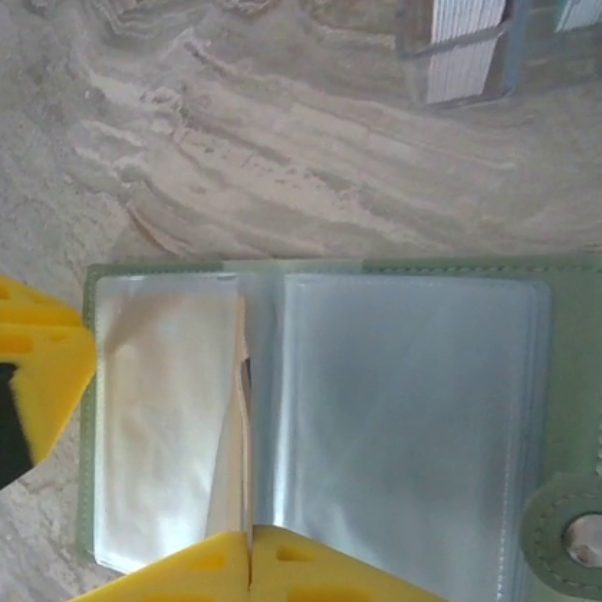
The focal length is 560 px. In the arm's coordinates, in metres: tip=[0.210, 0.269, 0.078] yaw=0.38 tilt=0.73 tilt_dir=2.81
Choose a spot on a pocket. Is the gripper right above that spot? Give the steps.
Pocket: pixel (400, 417)
Where the gripper would land: (379, 484)
Gap right in the image ~ 0.006 m
Gap up in the image ~ 0.017 m
Image right, in the arm's axes = (cos(yaw), sin(yaw)) = (cos(0.38), sin(0.38)) = (0.929, 0.371)
Image up, in the arm's axes = (-sin(yaw), cos(yaw)) = (-0.371, 0.929)
Move = gap right * image right + gap up * image up = 0.006 * (0.929, 0.371) + 0.017 * (-0.371, 0.929) = (-0.001, 0.018) m
New position = tip + move = (0.210, 0.269) + (-0.001, 0.018) = (0.209, 0.287) m
Distance to move = sqrt((-0.001)**2 + 0.018**2) = 0.018 m
Lined up (within 0.02 m)? 0.018 < 0.02, so yes
